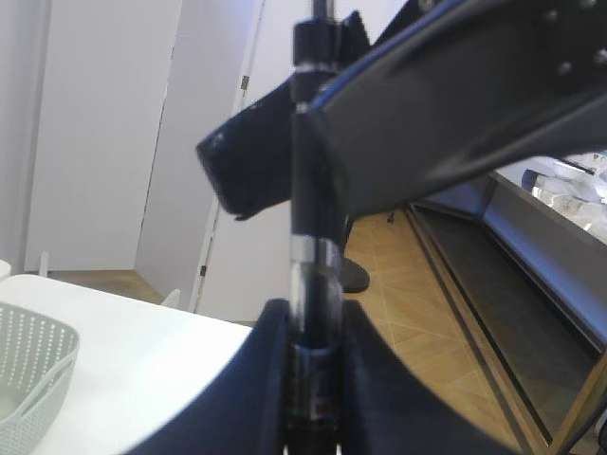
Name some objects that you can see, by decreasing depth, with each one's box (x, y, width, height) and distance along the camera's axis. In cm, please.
- black round base: [340, 258, 30, 35]; 254.8 cm
- white chair: [39, 250, 10, 28]; 174.3 cm
- white chair: [160, 289, 21, 20]; 170.2 cm
- white cabinet: [26, 0, 155, 270]; 157.4 cm
- white plastic basket: [0, 302, 80, 153]; 45.6 cm

